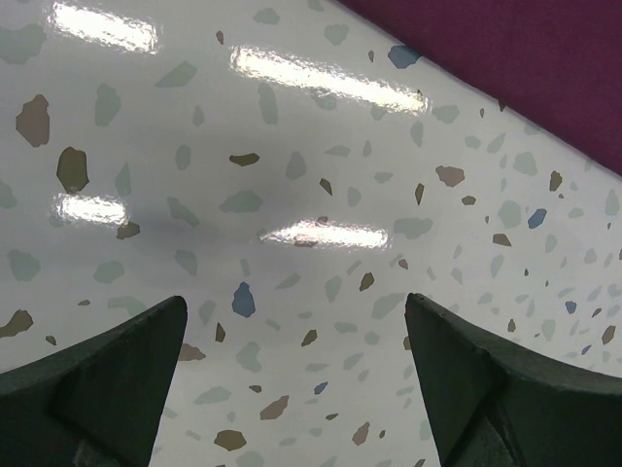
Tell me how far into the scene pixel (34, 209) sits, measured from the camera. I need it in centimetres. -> 16.5
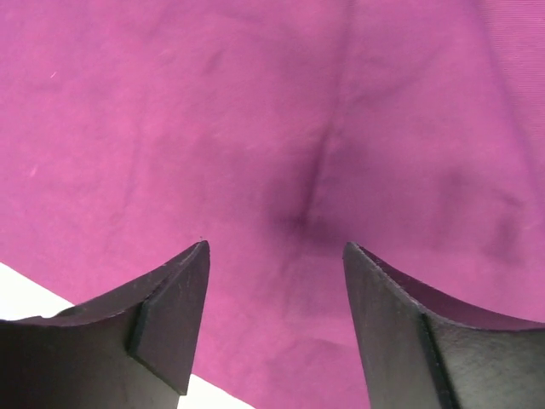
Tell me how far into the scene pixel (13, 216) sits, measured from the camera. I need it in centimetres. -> 24.4
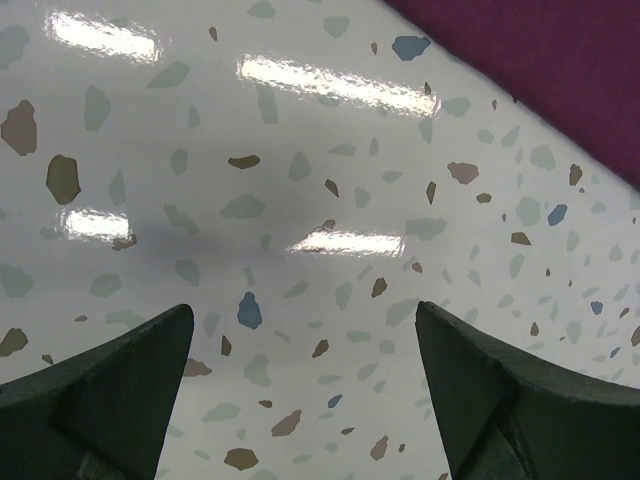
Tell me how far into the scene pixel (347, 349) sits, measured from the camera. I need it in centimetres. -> 23.1
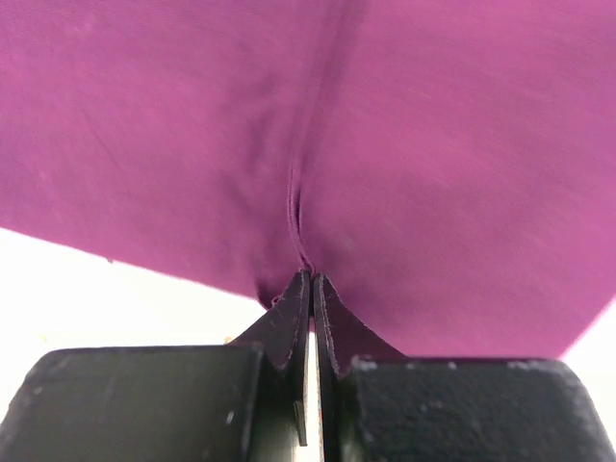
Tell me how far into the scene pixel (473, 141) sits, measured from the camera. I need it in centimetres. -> 13.7
